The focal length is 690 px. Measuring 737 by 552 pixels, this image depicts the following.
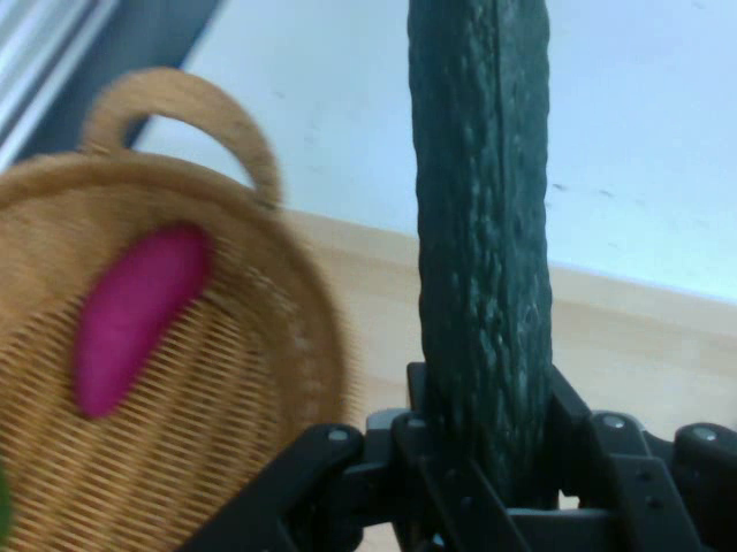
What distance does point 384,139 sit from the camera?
44.8 centimetres

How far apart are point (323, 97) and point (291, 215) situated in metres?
0.091

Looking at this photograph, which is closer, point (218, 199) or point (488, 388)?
point (488, 388)

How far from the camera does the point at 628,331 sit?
1.303ft

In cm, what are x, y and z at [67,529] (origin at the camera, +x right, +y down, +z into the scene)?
(-15.0, 12.7, 35.0)

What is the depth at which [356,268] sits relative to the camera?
0.411 metres

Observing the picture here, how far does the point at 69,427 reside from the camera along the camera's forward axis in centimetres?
37.0

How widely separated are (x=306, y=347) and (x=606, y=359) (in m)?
0.167

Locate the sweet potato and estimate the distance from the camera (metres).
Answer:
(136, 311), 0.360 metres

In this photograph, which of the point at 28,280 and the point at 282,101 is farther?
the point at 282,101

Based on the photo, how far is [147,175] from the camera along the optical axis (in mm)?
367

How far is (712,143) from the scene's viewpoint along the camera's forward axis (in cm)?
44.5

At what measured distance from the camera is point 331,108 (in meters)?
0.458

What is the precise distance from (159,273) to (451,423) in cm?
26.4

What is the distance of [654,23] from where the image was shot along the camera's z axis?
1.571 feet

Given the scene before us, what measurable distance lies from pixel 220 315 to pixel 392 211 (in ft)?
0.399

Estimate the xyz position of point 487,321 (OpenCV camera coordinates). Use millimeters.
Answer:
(24, 9, 138)

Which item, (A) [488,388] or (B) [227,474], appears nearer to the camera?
(A) [488,388]
